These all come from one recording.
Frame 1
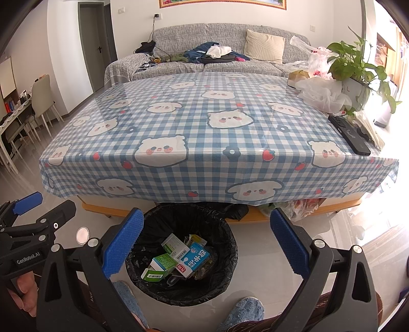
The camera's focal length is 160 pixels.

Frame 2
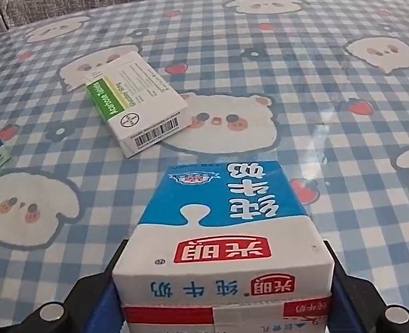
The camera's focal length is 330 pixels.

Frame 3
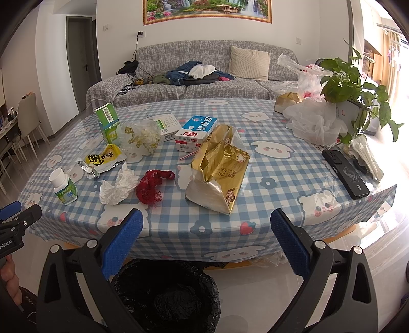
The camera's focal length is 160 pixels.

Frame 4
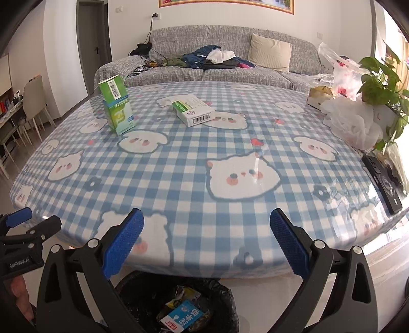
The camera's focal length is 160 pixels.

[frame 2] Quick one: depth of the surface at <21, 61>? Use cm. 40.7 cm
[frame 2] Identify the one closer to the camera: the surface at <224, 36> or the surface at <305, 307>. the surface at <305, 307>
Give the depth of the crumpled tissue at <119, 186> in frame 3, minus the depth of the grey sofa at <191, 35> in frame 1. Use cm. -107.6 cm
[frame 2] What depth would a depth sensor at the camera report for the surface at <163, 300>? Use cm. 9.0 cm
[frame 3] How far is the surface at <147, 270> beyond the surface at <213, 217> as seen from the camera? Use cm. 13.1 cm
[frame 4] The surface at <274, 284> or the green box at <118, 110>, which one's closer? the green box at <118, 110>
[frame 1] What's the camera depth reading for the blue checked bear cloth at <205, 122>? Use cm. 33.1 cm
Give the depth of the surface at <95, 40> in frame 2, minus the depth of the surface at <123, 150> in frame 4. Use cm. 16.8 cm
